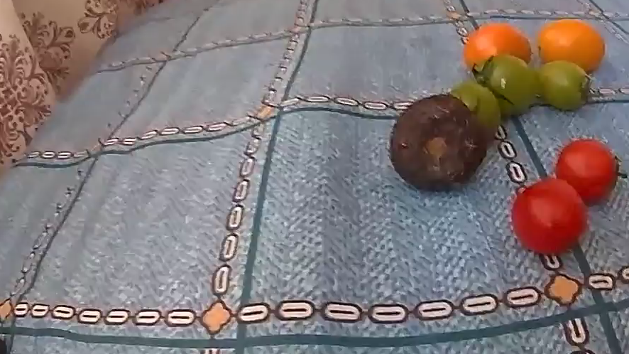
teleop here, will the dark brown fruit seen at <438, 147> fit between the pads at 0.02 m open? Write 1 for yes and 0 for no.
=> 0
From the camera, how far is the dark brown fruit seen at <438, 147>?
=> Along the camera's viewing axis, the dark brown fruit seen at <438, 147> is 0.17 m out.
